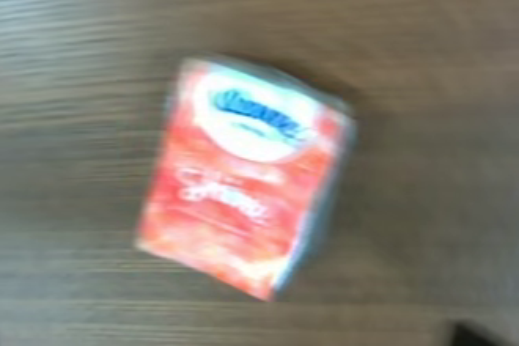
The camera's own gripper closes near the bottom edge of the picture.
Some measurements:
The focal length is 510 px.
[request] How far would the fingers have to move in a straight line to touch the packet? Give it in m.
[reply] 0.086 meters
